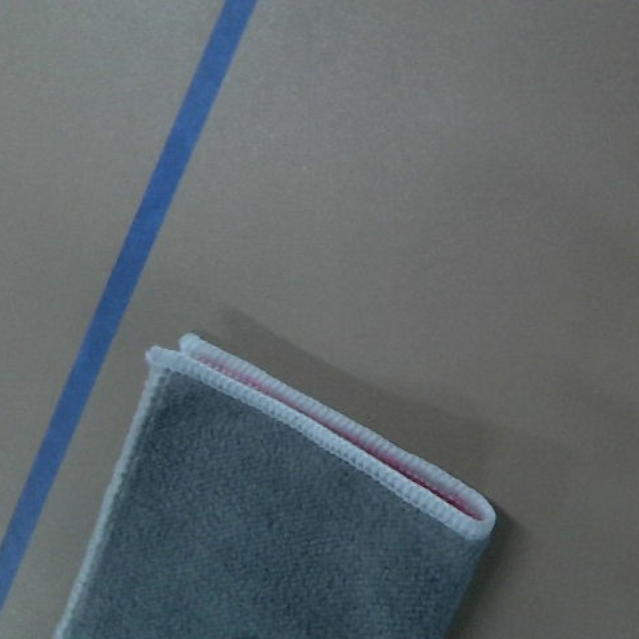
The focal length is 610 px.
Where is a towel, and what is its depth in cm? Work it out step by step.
Position in the image: (262, 518)
Edge pixels: (112, 482), (459, 597)
Apparent size = √((459 - 112)² + (597 - 482)²) = 366 px
Actual size ≈ 11.9 cm
Distance = focal length · actual size / apparent size = 610 · 11.9 / 366 = 19.8 cm
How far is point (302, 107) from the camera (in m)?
0.195
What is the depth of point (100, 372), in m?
0.217
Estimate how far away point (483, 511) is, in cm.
18.7
